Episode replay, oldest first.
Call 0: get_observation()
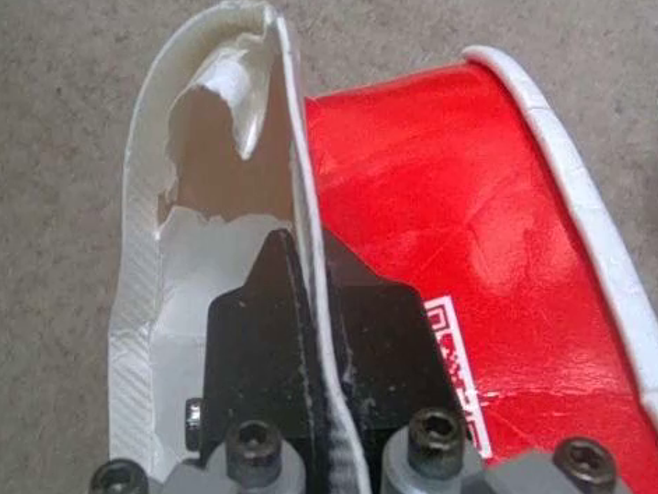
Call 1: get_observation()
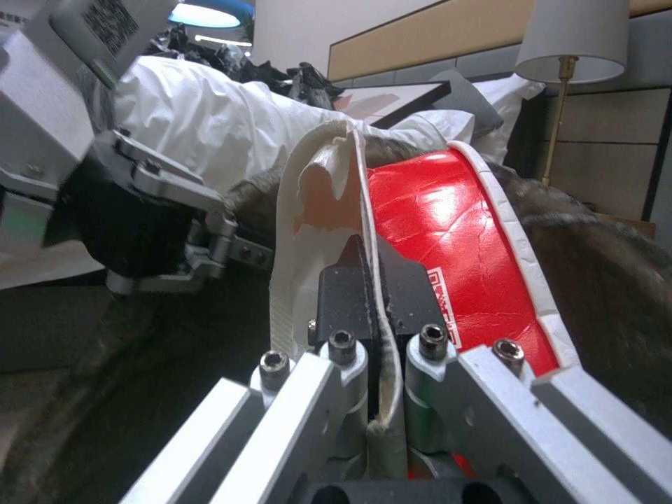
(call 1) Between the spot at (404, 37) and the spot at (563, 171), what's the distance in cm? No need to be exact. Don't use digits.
One hundred twenty-one centimetres
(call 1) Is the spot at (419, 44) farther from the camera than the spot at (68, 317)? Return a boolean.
True
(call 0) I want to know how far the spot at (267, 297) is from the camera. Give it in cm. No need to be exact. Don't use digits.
Twelve centimetres
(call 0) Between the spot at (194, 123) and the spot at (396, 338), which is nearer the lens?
The spot at (396, 338)
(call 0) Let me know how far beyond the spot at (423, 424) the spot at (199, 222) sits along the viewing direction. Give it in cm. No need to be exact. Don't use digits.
Eight centimetres
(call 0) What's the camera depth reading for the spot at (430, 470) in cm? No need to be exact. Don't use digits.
Nine centimetres
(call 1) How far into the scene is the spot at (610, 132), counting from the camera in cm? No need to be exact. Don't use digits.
One hundred five centimetres
